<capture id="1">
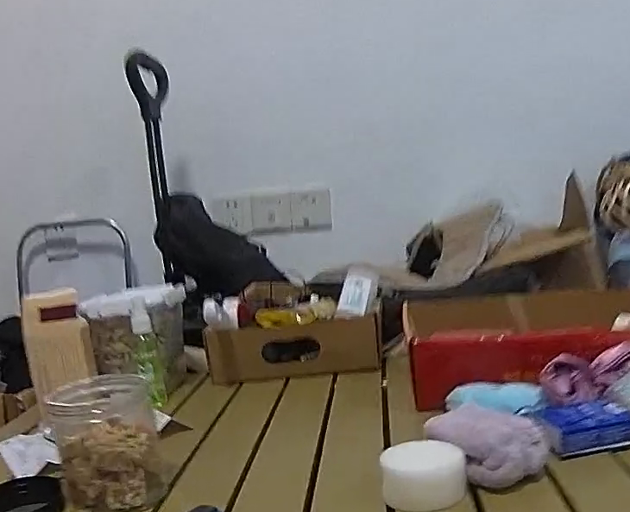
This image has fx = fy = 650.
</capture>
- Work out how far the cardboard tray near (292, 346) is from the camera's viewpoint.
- ~0.776 metres
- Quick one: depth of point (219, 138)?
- ~1.386 metres
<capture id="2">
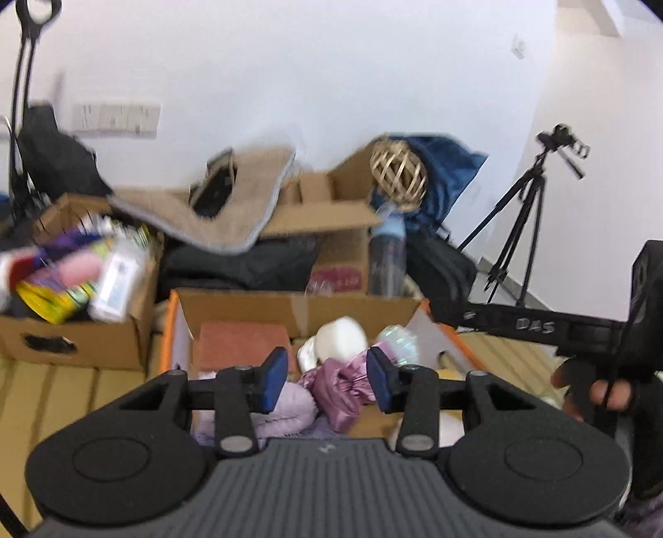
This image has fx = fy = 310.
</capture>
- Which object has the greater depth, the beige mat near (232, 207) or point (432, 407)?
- the beige mat near (232, 207)
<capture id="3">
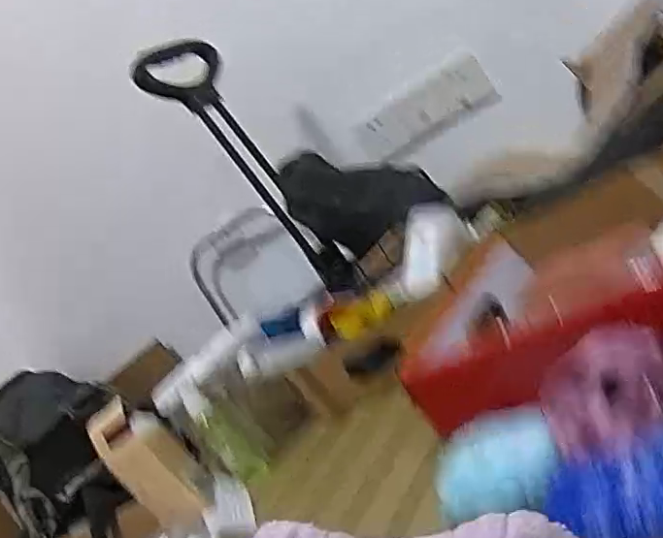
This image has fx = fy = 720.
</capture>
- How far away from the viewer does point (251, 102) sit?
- ~1.331 metres
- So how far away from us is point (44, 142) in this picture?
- ~1.597 metres
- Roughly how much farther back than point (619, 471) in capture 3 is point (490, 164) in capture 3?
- ~0.539 metres
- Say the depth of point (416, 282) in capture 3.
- ~0.611 metres
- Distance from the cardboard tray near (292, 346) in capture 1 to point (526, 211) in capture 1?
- ~0.770 metres
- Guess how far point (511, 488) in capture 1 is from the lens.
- ~0.410 metres
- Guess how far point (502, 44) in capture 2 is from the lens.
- ~0.789 metres
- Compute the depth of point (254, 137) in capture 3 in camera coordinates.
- ~1.356 metres
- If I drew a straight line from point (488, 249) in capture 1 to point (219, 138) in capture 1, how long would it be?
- ~0.674 metres
